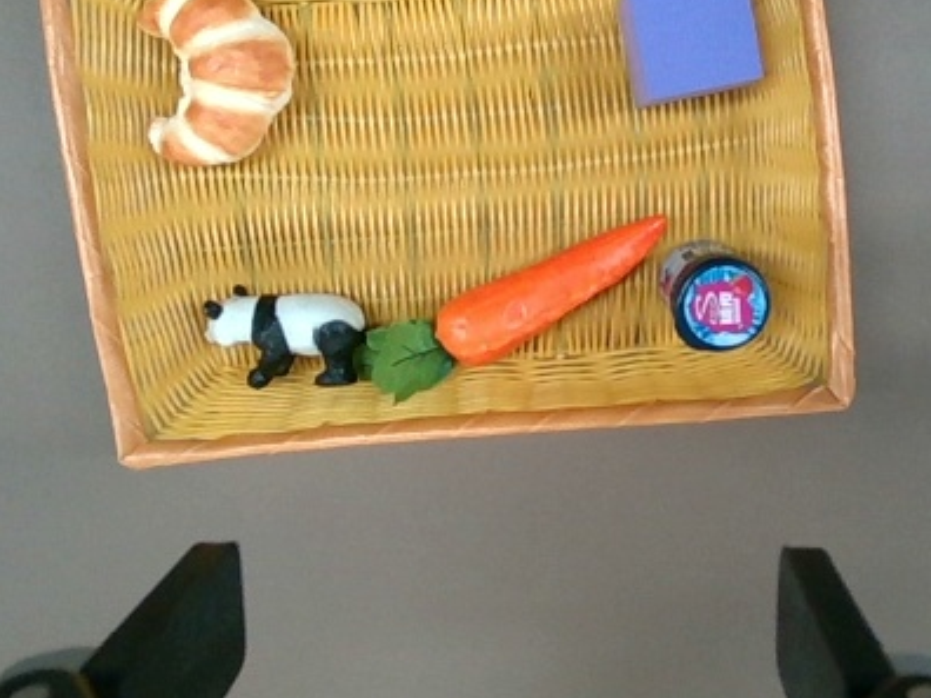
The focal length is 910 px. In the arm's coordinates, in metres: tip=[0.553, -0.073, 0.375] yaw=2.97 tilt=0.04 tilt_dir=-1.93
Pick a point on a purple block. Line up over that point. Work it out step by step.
Purple block: pixel (687, 22)
Going straight down, the gripper lands at: (546, 332)
Offset right in the picture ≈ 0.076 m
Offset up in the picture ≈ 0.163 m
Picture right, in the arm's axes = (cos(yaw), sin(yaw)) = (cos(2.97), sin(2.97)) = (-0.985, 0.171)
Picture up, in the arm's axes = (-sin(yaw), cos(yaw)) = (-0.171, -0.985)
Move = offset right · picture right + offset up · picture up = 0.076 · (-0.985, 0.171) + 0.163 · (-0.171, -0.985) = (-0.103, -0.148) m
Goal = tip + move = (0.553, -0.073) + (-0.103, -0.148) = (0.450, -0.221) m
Length of the move = √((-0.103)² + (-0.148)²) = 0.180 m
Already lined up (within 0.02 m)? 0.180 ≥ 0.02, so no
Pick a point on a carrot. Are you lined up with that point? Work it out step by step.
Carrot: pixel (483, 323)
Going straight down, the gripper lands at: (546, 332)
Offset right in the picture ≈ -0.034 m
Offset up in the picture ≈ 0.010 m
Picture right, in the arm's axes = (cos(yaw), sin(yaw)) = (cos(2.97), sin(2.97)) = (-0.985, 0.171)
Picture up, in the arm's axes = (-sin(yaw), cos(yaw)) = (-0.171, -0.985)
Move = offset right · picture right + offset up · picture up = -0.034 · (-0.985, 0.171) + 0.010 · (-0.171, -0.985) = (0.032, -0.016) m
Goal = tip + move = (0.553, -0.073) + (0.032, -0.016) = (0.585, -0.089) m
Length of the move = √(0.032² + (-0.016)²) = 0.036 m
Lined up (within 0.02 m)? 0.036 ≥ 0.02, so no
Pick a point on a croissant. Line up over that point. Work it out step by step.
Croissant: pixel (233, 48)
Going straight down, the gripper lands at: (546, 332)
Offset right in the picture ≈ -0.158 m
Offset up in the picture ≈ 0.158 m
Picture right, in the arm's axes = (cos(yaw), sin(yaw)) = (cos(2.97), sin(2.97)) = (-0.985, 0.171)
Picture up, in the arm's axes = (-sin(yaw), cos(yaw)) = (-0.171, -0.985)
Move = offset right · picture right + offset up · picture up = -0.158 · (-0.985, 0.171) + 0.158 · (-0.171, -0.985) = (0.129, -0.183) m
Goal = tip + move = (0.553, -0.073) + (0.129, -0.183) = (0.682, -0.256) m
Length of the move = √(0.129² + (-0.183)²) = 0.224 m
Already lined up (within 0.02 m)? 0.224 ≥ 0.02, so no
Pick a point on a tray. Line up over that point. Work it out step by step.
Tray: pixel (461, 135)
Going straight down, the gripper lands at: (546, 332)
Offset right in the picture ≈ -0.046 m
Offset up in the picture ≈ 0.115 m
Picture right, in the arm's axes = (cos(yaw), sin(yaw)) = (cos(2.97), sin(2.97)) = (-0.985, 0.171)
Picture up, in the arm's axes = (-sin(yaw), cos(yaw)) = (-0.171, -0.985)
Move = offset right · picture right + offset up · picture up = -0.046 · (-0.985, 0.171) + 0.115 · (-0.171, -0.985) = (0.026, -0.121) m
Goal = tip + move = (0.553, -0.073) + (0.026, -0.121) = (0.579, -0.194) m
Length of the move = √(0.026² + (-0.121)²) = 0.124 m
Already lined up (within 0.02 m)? 0.124 ≥ 0.02, so no
